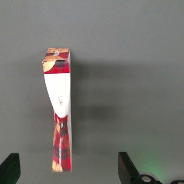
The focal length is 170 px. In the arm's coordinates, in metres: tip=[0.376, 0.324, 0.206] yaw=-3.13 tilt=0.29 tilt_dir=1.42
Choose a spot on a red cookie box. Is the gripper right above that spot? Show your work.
Red cookie box: pixel (59, 110)
Spot straight below the gripper: (78, 80)
Gap right in the image ≈ -0.026 m
Gap up in the image ≈ -0.020 m
Image right, in the arm's axes = (cos(yaw), sin(yaw)) = (cos(-3.13), sin(-3.13)) = (-1.000, -0.012)
Image up, in the arm's axes = (-sin(yaw), cos(yaw)) = (0.012, -1.000)
Move = gap right × image right + gap up × image up = -0.026 × (-1.000, -0.012) + (-0.020) × (0.012, -1.000) = (0.026, 0.020) m
Target = tip + move = (0.376, 0.324) + (0.026, 0.020) = (0.402, 0.344) m
Distance to move = √(0.026² + 0.020²) = 0.033 m
Lined up (within 0.02 m)? 0.033 ≥ 0.02, so no
